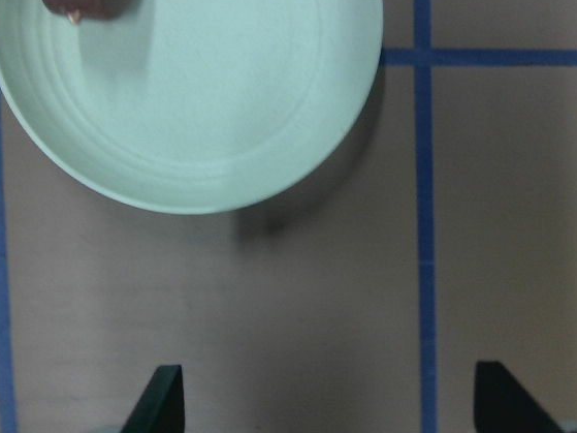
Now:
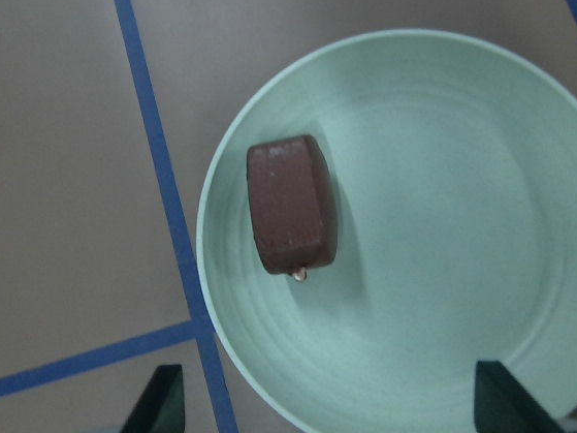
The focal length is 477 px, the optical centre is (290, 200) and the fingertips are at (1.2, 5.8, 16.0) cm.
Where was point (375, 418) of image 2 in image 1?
[121, 170]
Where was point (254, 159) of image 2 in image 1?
out of view
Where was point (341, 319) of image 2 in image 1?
[119, 86]
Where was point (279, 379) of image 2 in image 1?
[42, 114]
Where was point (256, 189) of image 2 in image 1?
out of view
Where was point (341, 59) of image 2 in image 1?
out of view
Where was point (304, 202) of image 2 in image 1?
out of view
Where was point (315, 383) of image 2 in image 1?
[77, 130]
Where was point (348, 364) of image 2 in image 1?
[114, 125]
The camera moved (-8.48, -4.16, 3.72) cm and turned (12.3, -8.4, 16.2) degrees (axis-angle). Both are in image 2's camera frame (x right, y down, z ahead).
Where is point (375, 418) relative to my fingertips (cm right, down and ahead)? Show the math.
Same point in image 1: (121, 170)
Lens distortion: small
Without the rotation = (121, 170) rotated by (-12.3, 8.4, -16.2) degrees = (206, 309)
Disparity in x = 206 - 375 = -169 px
Pixels from centre = 206 - 290 = -84 px
Depth = (focal length * move right - pixels from centre * move ahead) / disparity = (477 * (-8.48) - (-84) * 3.72) / (-169) = (-4044.96 - (-312.48)) / (-169) = -3732.48 / (-169) = 22.1 cm
Right of the camera = (x - centre x) * depth / focal length = (375 - 290) * 22.1 / 477 = 3.9 cm
Down from the camera = (y - centre y) * depth / focal length = (418 - 200) * 22.1 / 477 = 10.1 cm
From the fingertips = (right, down, depth) - fingertips = (3.9, 10.1, 22.1) - (1.2, 5.8, 16.0) = (2.7, 4.3, 6.1) cm
Between the fingers? no
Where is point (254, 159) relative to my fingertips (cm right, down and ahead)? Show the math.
Same point in image 1: out of view, so can't triangulate
Estimated depth ~ 21.7 cm
Right of the camera = (x - centre x) * depth / focal length = (254 - 290) * 21.7 / 477 = -1.6 cm
Down from the camera = (y - centre y) * depth / focal length = (159 - 200) * 21.7 / 477 = -1.9 cm
From the fingertips = (right, down, depth) - fingertips = (-1.6, -1.9, 21.7) - (1.2, 5.8, 16.0) = (-2.8, -7.7, 5.7) cm
Between the fingers? no
